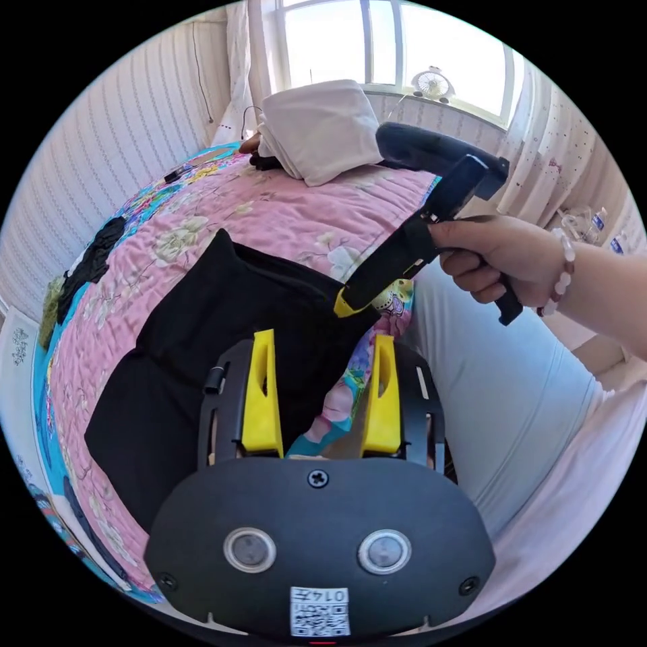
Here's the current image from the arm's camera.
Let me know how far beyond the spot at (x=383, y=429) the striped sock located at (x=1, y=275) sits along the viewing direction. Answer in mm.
The camera can't see the striped sock from here.

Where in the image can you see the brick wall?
I'd need a view that shows the brick wall, and this one doesn't.

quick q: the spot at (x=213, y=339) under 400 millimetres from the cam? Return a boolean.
True

